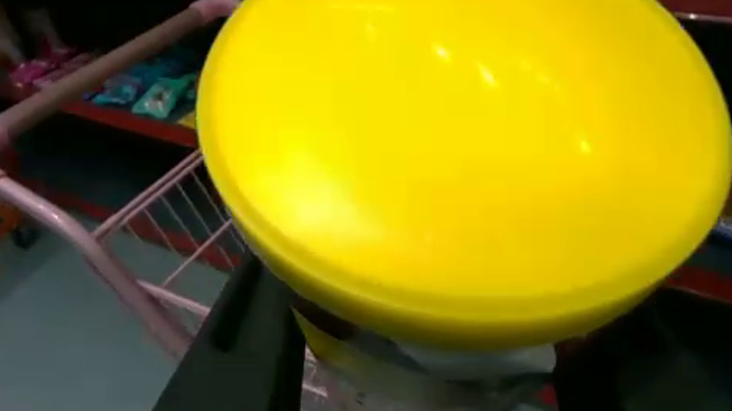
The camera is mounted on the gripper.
For the surface at (25, 399) and the surface at (77, 285), which is farther from the camera?
(A) the surface at (25, 399)
(B) the surface at (77, 285)
B
Which lies at a shorter distance from the camera: the surface at (709, 268) or the surface at (69, 351)?
(A) the surface at (69, 351)
(B) the surface at (709, 268)
B
Tell me the distance from the viewpoint to the surface at (123, 115).
(A) 0.68 m
(B) 1.19 m
B
At what distance from the camera does the surface at (148, 351) appear?
(A) 0.33 m
(B) 2.67 m
(C) 0.66 m
(D) 1.33 m
D
How far does the camera sit from the surface at (41, 8)?
(A) 6.43 m
(B) 1.49 m
(C) 3.09 m
B
